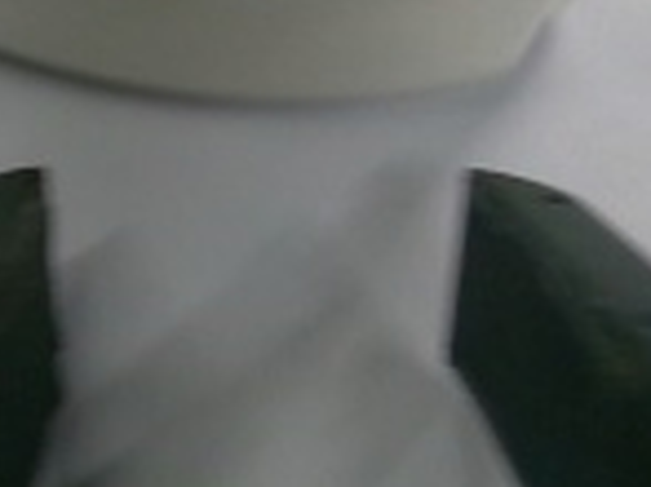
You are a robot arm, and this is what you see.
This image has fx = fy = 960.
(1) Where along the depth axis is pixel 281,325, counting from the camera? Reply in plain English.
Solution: Pixel 281,325 appears at a camera distance of 115 mm.
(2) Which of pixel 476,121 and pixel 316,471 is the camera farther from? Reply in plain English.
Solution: In terms of distance to the camera, between pixel 476,121 and pixel 316,471 the larger belongs to pixel 476,121.
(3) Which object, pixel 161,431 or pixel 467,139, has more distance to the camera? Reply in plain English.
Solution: Of pixel 161,431 and pixel 467,139, the one farther from the camera is pixel 467,139.
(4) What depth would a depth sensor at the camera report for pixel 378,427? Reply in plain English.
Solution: From the viewpoint of this photo, pixel 378,427 is 113 mm away.
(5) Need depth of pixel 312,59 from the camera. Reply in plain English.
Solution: The depth of pixel 312,59 is 118 mm.
